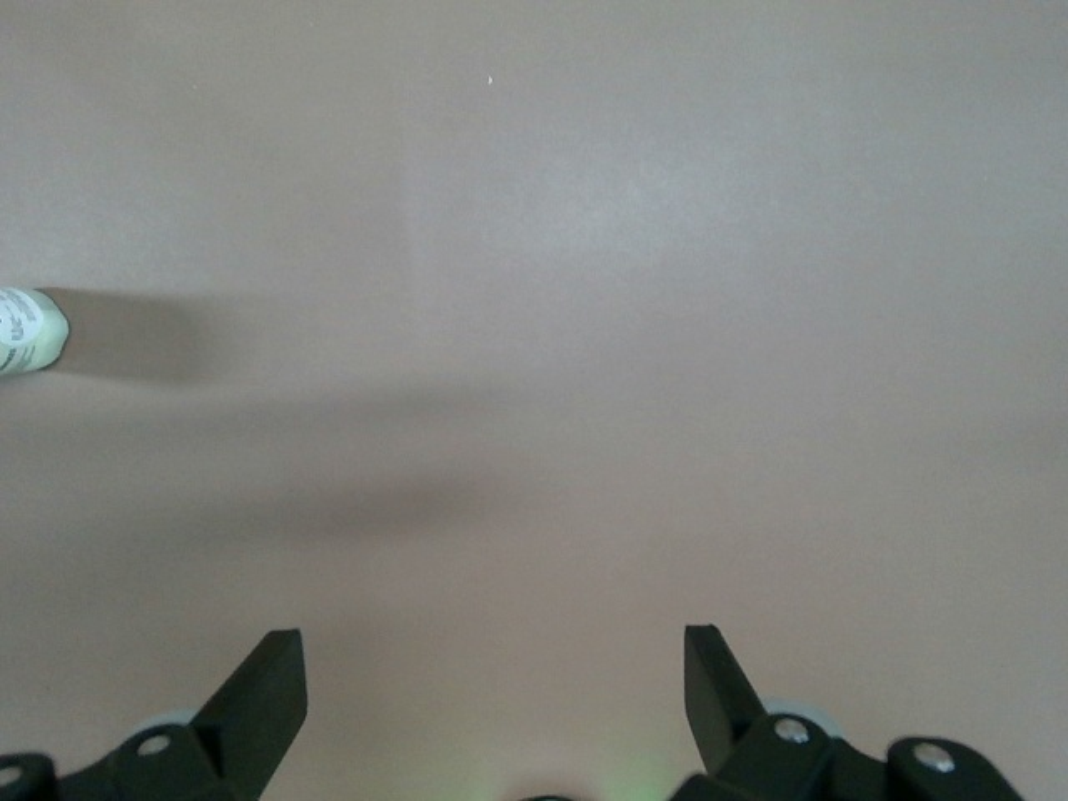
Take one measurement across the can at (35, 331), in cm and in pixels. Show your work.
Actual span ≈ 6.7 cm
Endpoints: (35, 291), (35, 371)
Span in the image = 371 - 291 = 80 px
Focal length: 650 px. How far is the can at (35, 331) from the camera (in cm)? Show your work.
Depth = focal length · actual span / span in the image = 650 · 6.7 / 80 = 54.4 cm
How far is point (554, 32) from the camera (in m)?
0.55
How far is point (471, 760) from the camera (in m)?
0.66
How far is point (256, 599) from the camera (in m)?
0.62
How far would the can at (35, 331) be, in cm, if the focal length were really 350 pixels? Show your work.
Depth = focal length · actual span / span in the image = 350 · 6.7 / 80 = 29.3 cm
